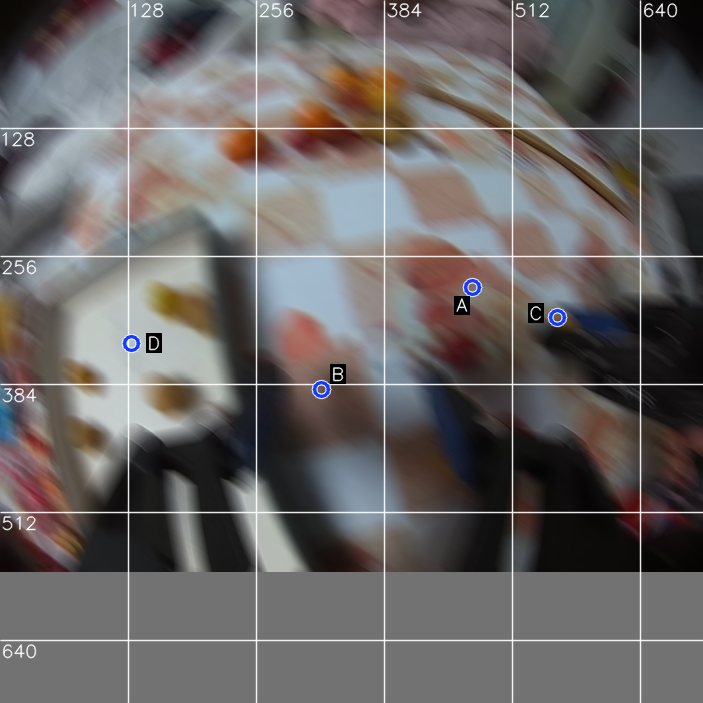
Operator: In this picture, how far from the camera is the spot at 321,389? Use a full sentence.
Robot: The spot at 321,389 appears at a camera distance of 15.3 centimetres.
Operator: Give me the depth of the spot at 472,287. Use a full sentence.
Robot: From the look of it, the spot at 472,287 is 17.9 centimetres from the camera.
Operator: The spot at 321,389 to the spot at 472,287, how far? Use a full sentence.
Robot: The real-world distance between the spot at 321,389 and the spot at 472,287 is approximately 12.3 centimetres.
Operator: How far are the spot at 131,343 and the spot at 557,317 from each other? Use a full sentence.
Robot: The direct distance between the spot at 131,343 and the spot at 557,317 works out to 31.0 centimetres.
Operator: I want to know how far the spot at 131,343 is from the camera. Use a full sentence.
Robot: Along the camera's viewing axis, the spot at 131,343 is 14.7 centimetres out.
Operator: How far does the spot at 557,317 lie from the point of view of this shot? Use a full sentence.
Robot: Along the camera's viewing axis, the spot at 557,317 is 15.6 centimetres out.
